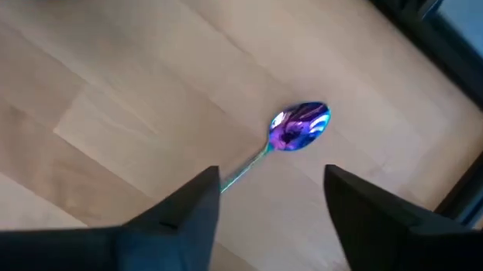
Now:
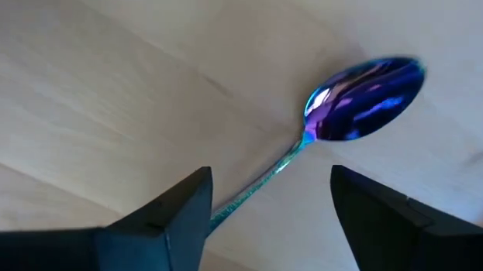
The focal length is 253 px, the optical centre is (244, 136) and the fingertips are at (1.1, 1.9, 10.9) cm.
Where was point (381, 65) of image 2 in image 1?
[309, 105]
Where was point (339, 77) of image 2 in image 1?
[288, 108]
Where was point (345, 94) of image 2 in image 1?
[290, 121]
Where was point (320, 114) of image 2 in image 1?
[277, 132]
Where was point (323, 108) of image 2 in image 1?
[279, 128]
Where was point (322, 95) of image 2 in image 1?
[279, 120]
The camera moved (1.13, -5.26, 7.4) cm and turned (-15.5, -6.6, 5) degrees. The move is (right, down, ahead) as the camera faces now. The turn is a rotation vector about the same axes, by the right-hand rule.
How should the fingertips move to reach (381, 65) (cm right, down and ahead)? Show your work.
In image 1: (309, 105)
Lens distortion: small
With the camera's turn undone = (309, 105) rotated by (15.5, 6.6, -5) degrees = (341, 21)
Disparity in y = 21 − 65 = -44 px
Pixels from centre = 21 − 136 = -115 px
Depth = (focal length × move down − pixels from centre × move ahead) ÷ disparity = (253 × (-5.26) − (-115) × 7.4) ÷ (-44) = (-1330.78 − (-851)) ÷ (-44) = -479.78 ÷ (-44) = 10.9 cm
Right of the camera = (x − centre x) × depth ÷ focal length = (381 − 244) × 10.9 ÷ 253 = 5.9 cm
Down from the camera = (y − centre y) × depth ÷ focal length = (65 − 136) × 10.9 ÷ 253 = -3.1 cm
From the fingertips = (right, down, depth) − fingertips = (5.9, -3.1, 10.9) − (1.1, 1.9, 10.9) = (4.8, -5.0, 0.0) cm
Between the fingers? no
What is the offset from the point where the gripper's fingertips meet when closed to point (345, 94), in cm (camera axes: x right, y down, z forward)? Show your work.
In image 1: (290, 121)
Lens distortion: small
With the camera's turn undone = (290, 121) rotated by (15.5, 6.6, -5) degrees = (320, 42)
Disparity in y = 42 − 94 = -52 px
Pixels from centre = 42 − 136 = -94 px
Depth = (focal length × move down − pixels from centre × move ahead) ÷ disparity = (253 × (-5.26) − (-94) × 7.4) ÷ (-52) = (-1330.78 − (-695.6)) ÷ (-52) = -635.18 ÷ (-52) = 12.2 cm
Right of the camera = (x − centre x) × depth ÷ focal length = (345 − 244) × 12.2 ÷ 253 = 4.9 cm
Down from the camera = (y − centre y) × depth ÷ focal length = (94 − 136) × 12.2 ÷ 253 = -2.0 cm
From the fingertips = (right, down, depth) − fingertips = (4.9, -2.0, 12.2) − (1.1, 1.9, 10.9) = (3.8, -3.9, 1.3) cm
Between the fingers? no
